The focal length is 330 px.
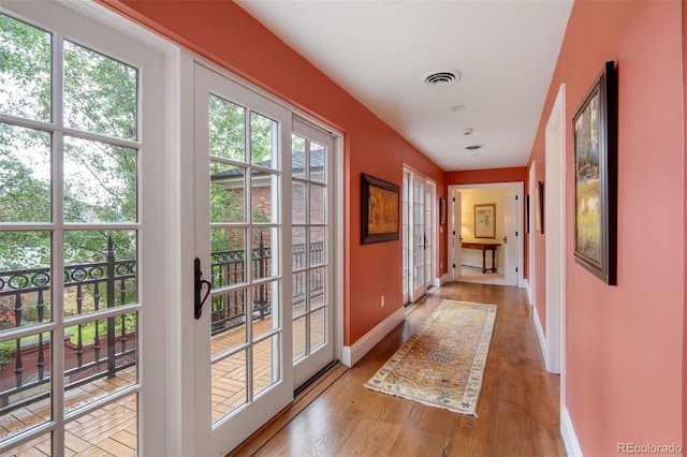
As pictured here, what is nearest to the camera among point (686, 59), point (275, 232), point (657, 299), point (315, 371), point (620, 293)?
point (686, 59)

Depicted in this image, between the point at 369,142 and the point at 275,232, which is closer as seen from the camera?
the point at 275,232

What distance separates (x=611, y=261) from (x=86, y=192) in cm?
183

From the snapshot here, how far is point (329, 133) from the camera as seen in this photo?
277 centimetres

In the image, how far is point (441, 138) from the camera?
170 inches

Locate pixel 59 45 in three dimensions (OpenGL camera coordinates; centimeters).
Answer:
(-97, 63, -113)

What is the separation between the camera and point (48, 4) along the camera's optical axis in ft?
3.61

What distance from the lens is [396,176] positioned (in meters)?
4.07

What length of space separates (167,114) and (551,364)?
10.7 feet

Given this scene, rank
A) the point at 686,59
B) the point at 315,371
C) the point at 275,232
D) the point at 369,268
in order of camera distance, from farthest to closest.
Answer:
the point at 369,268
the point at 315,371
the point at 275,232
the point at 686,59

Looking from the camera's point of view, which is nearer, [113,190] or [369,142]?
[113,190]

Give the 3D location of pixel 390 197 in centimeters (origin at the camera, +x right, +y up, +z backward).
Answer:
(53, 34, -373)

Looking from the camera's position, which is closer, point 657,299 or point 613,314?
point 657,299

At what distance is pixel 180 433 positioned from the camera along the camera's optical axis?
1483mm

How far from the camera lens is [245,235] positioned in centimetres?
187

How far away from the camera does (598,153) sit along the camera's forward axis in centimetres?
117

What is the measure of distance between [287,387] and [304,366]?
12.3 inches

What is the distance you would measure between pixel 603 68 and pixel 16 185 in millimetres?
1933

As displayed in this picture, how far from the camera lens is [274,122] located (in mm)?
2078

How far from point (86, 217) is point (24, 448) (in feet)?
2.56

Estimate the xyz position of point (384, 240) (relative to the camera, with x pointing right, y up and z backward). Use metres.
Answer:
(0.45, -0.13, -3.61)

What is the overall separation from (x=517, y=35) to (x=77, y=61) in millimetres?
2192

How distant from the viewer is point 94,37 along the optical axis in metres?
1.22
